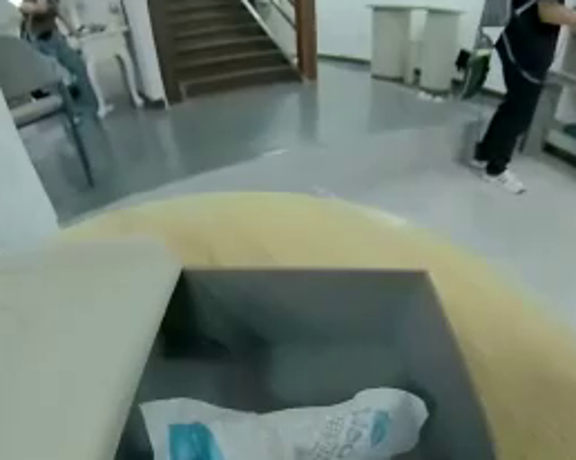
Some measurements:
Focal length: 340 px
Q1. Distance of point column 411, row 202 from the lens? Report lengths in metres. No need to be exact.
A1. I'd estimate 1.83 metres.

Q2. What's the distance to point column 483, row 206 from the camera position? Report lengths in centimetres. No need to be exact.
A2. About 181 centimetres.

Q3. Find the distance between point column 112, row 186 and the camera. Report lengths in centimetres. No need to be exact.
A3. 158 centimetres from the camera.

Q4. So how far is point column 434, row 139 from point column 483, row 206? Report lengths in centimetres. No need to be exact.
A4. It's about 55 centimetres.

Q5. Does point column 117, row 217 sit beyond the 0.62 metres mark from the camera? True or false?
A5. False.

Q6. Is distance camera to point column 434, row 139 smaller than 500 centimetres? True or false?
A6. True.

